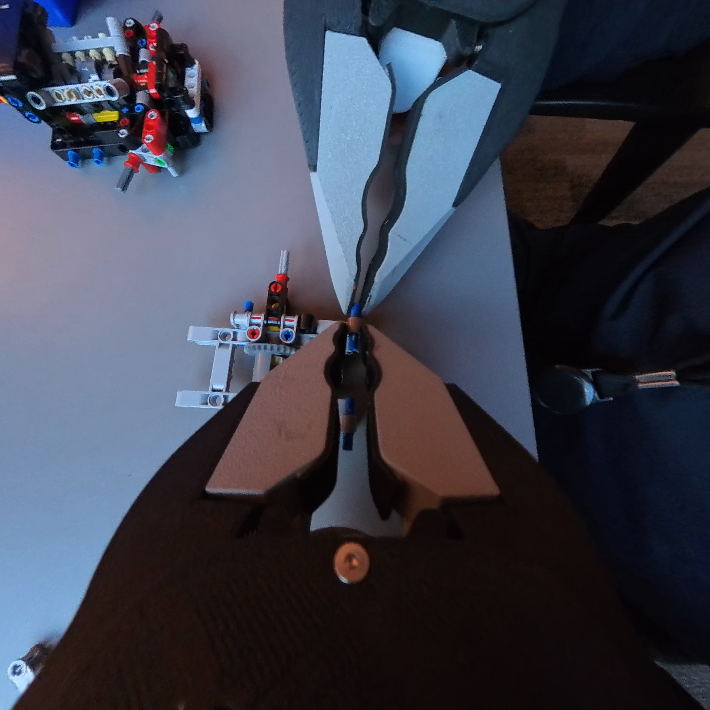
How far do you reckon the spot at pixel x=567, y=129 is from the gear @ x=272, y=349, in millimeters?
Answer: 1389 millimetres.
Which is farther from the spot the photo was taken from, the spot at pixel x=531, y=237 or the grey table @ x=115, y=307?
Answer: The spot at pixel x=531, y=237.
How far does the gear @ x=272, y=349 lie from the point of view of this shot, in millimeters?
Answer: 144 millimetres.
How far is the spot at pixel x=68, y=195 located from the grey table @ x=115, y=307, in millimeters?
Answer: 84 millimetres.
